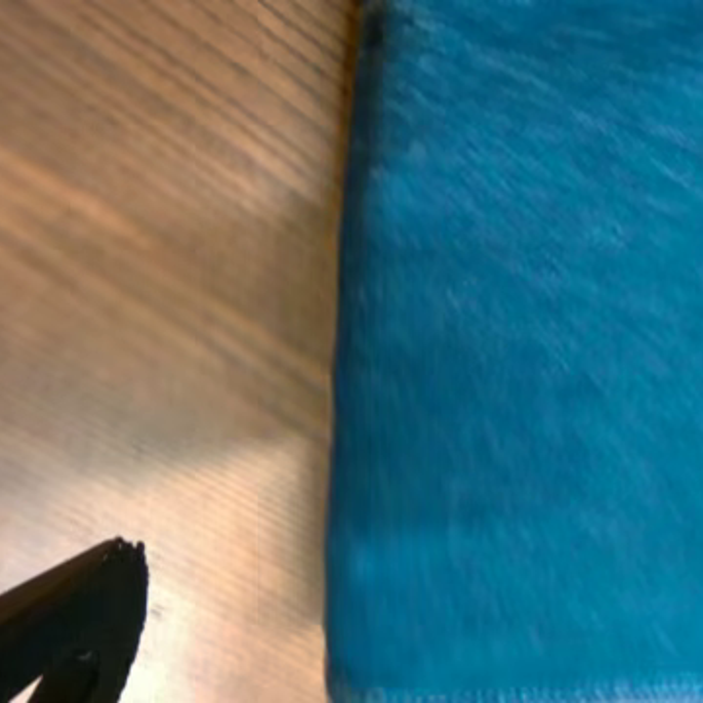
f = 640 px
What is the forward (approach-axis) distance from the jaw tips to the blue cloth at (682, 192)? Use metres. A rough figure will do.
0.09 metres
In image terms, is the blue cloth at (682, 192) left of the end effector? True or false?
False
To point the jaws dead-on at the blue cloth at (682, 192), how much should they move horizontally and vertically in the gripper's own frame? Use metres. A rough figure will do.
Right: 0.06 metres, then up: 0.04 metres
